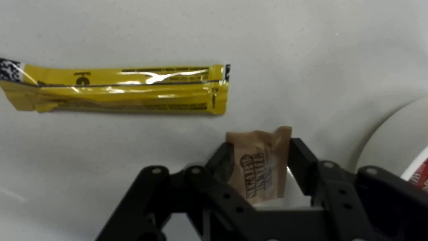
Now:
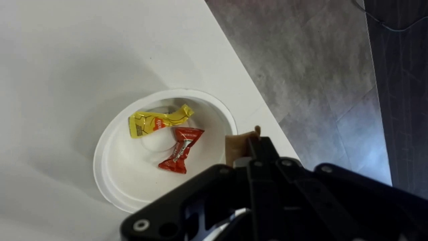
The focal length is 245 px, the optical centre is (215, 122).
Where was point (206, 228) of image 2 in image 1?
on the gripper
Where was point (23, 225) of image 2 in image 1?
out of view
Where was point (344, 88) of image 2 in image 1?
out of view
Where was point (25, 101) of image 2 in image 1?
[268, 98]
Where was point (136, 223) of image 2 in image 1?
on the gripper
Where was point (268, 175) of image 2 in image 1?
on the gripper
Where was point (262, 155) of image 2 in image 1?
on the gripper
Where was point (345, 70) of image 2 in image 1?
out of view
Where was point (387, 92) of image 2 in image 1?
out of view
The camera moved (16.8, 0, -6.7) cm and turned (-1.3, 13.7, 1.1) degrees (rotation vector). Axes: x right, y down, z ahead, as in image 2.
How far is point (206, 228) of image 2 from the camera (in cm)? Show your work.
In image 1: it moves with the camera, so can't triangulate
Estimated depth ~ 11.1 cm
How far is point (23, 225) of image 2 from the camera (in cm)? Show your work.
In image 1: out of view, so can't triangulate
Estimated depth ~ 27.3 cm
